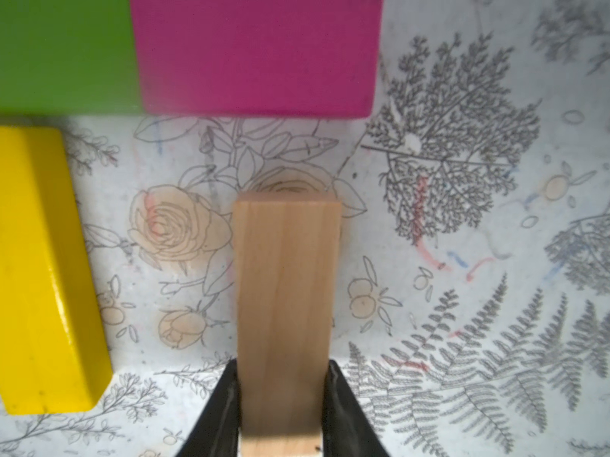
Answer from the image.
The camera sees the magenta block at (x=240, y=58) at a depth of 6.3 cm.
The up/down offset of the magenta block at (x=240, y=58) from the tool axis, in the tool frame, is 9.5 cm up.
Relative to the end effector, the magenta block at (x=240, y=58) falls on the left.
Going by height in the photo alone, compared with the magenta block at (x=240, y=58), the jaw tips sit lower.
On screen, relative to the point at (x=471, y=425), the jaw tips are higher.
